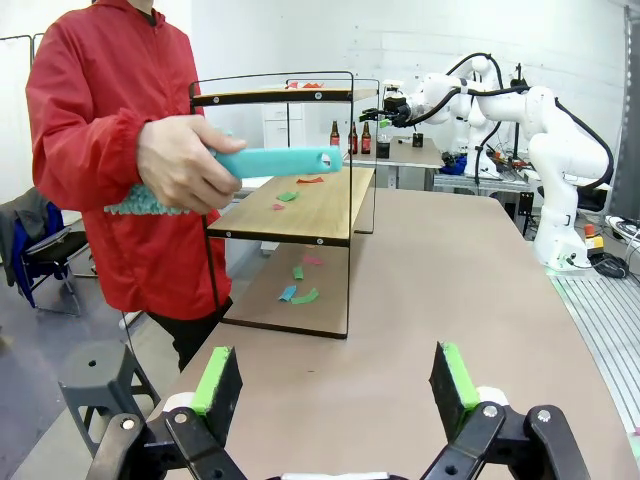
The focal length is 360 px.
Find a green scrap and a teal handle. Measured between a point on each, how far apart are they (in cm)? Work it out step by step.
Green scrap: at (312, 295), depth: about 62.9 cm
Teal handle: at (301, 160), depth: about 35.0 cm
Gap across the image: about 17.0 cm
Depth gap = 62.9 - 35.0 = 27.9 cm
Distance = sqrt(gap across the image^2 + depth gap^2) = sqrt(17.0^2 + 27.9^2) = 32.7 cm
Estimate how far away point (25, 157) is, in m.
1.600
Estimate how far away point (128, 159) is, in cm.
33.8
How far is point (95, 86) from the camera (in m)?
0.475
